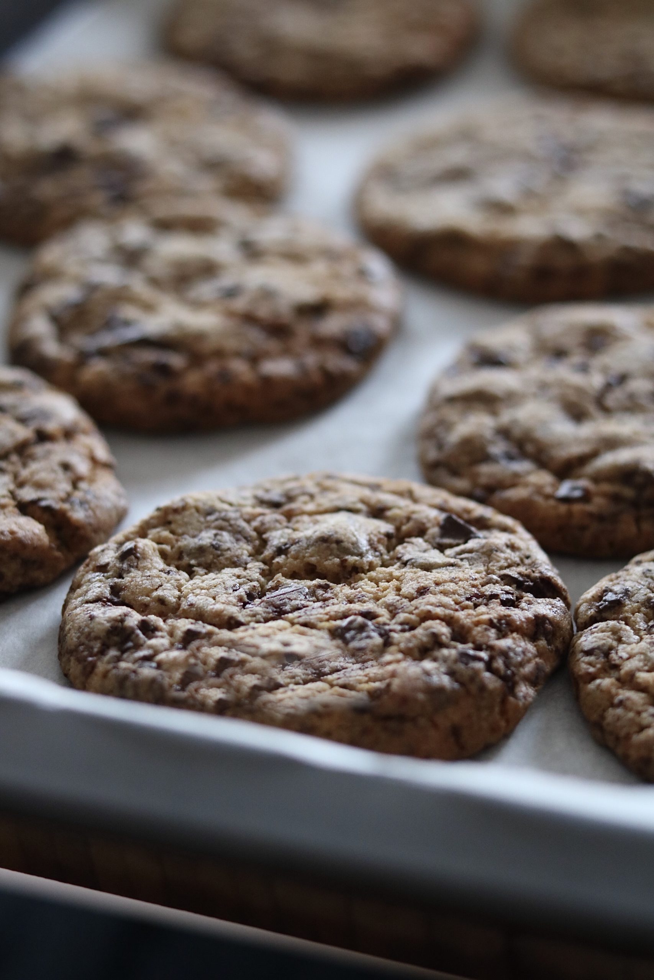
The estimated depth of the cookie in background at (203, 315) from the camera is 35.6 centimeters.
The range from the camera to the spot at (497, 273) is 38.1 centimeters.
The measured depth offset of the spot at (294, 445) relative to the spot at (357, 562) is 5.4 centimeters.
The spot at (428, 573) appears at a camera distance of 28.7 centimeters.
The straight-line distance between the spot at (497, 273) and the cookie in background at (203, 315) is 7.8 centimeters.
